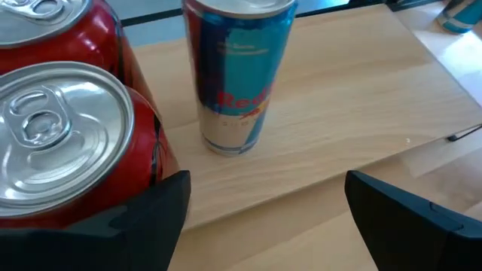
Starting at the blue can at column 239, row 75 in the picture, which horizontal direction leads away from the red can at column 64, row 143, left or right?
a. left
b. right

b. right

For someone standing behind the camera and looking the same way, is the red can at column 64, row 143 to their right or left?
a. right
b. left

b. left

